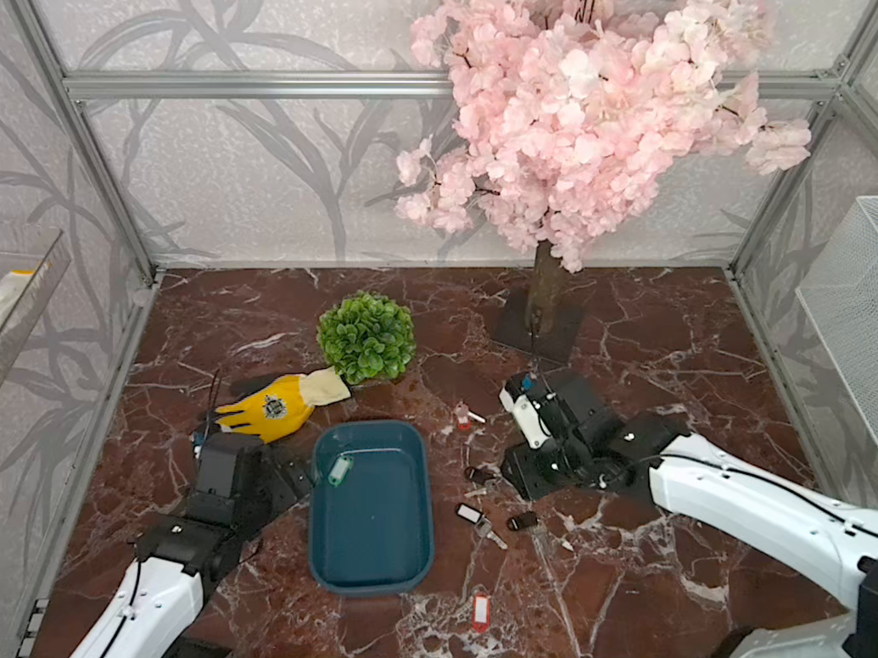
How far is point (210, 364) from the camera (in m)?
1.089
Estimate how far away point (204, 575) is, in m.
0.571
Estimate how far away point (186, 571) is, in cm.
55.6
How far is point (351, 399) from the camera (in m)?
1.037
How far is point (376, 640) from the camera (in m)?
0.804
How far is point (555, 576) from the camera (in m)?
0.858
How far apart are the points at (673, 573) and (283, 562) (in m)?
0.539
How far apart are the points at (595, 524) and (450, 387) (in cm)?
31.6
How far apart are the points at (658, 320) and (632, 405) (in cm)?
21.1
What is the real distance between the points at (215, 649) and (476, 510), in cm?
39.3
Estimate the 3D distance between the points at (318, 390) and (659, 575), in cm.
57.4
